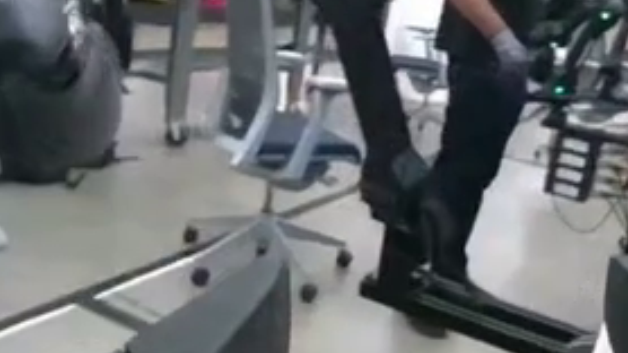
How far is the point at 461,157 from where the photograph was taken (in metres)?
2.545

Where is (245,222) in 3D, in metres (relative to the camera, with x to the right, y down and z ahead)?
(-0.271, 0.187, 3.052)

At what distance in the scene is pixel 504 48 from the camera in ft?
7.315

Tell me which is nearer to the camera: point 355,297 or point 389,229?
point 389,229

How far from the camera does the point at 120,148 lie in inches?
160.04

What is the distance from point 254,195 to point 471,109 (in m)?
1.446

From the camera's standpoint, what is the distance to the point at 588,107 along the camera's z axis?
2.164 m

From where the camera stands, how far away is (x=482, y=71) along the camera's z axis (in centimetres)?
239.0

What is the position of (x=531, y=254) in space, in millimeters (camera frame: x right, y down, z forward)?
(1002, 355, 3279)

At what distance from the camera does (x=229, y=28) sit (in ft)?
8.687

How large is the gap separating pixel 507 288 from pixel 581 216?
45.13 inches

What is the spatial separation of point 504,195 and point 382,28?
3557 millimetres

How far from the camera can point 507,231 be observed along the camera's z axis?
11.605 ft

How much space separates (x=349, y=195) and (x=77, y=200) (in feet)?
4.272

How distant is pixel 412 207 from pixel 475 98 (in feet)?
5.793

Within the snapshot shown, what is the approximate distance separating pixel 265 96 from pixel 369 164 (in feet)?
5.774

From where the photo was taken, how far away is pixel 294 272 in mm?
2844

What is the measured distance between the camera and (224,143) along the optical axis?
2613 mm

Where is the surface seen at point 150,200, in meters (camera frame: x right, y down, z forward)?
(-0.724, 0.104, 3.397)
